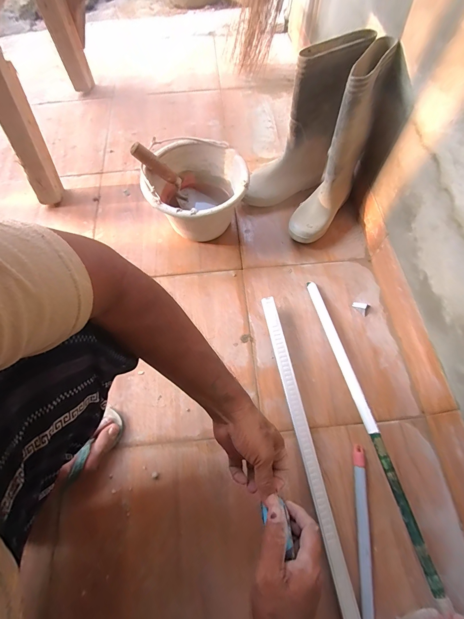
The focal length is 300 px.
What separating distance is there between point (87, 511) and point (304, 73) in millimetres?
937

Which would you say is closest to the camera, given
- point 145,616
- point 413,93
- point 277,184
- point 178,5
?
point 145,616

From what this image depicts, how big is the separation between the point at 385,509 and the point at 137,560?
0.47 metres

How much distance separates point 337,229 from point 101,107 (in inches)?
37.34

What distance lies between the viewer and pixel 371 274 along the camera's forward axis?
776mm

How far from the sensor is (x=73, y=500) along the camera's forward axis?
57.0 cm

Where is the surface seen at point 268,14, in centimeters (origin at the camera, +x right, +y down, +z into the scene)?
(12.7, -102.9, 105.3)

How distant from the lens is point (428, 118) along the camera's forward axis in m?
0.55

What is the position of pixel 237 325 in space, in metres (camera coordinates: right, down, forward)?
(0.012, 0.037, 0.715)

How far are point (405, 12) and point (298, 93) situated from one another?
0.782 feet

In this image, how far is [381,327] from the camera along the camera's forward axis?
0.71 m

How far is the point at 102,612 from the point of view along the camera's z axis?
1.628 ft

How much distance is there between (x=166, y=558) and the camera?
1.741 feet

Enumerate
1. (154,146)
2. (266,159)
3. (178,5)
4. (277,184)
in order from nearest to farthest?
1. (154,146)
2. (277,184)
3. (266,159)
4. (178,5)

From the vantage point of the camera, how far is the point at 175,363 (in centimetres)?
37.6

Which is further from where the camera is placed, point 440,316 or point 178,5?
point 178,5

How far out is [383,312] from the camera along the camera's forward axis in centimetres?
73.8

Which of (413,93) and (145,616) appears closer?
(145,616)

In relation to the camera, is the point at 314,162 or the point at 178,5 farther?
the point at 178,5

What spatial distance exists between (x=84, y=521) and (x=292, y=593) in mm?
429

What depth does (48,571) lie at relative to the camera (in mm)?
528

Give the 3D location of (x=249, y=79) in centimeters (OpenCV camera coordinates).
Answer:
(6.8, -87.9, 115.3)

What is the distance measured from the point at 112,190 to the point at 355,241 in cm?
71.9
